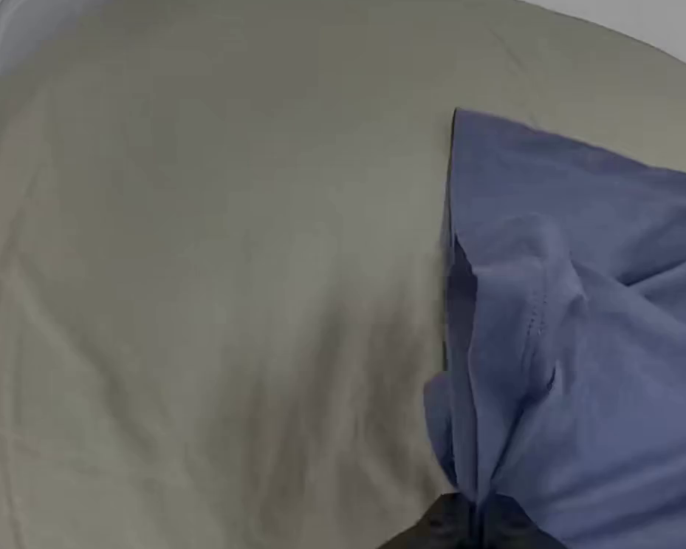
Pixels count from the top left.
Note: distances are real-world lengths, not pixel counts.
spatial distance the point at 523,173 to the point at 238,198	20 centimeters
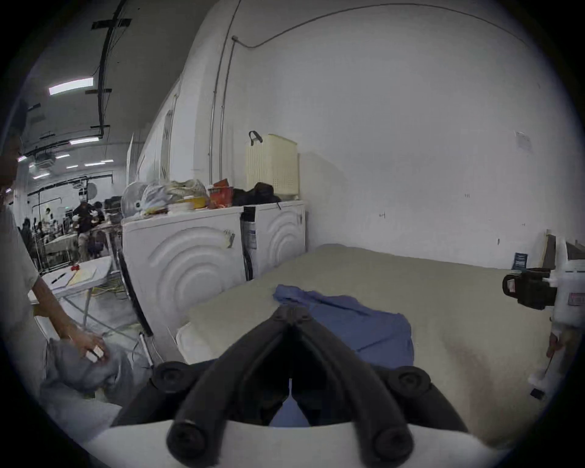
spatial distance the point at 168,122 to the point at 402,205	303 centimeters
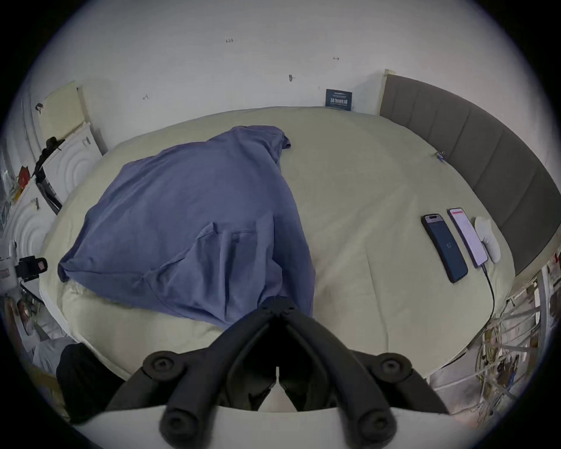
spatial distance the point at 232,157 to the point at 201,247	23 centimeters
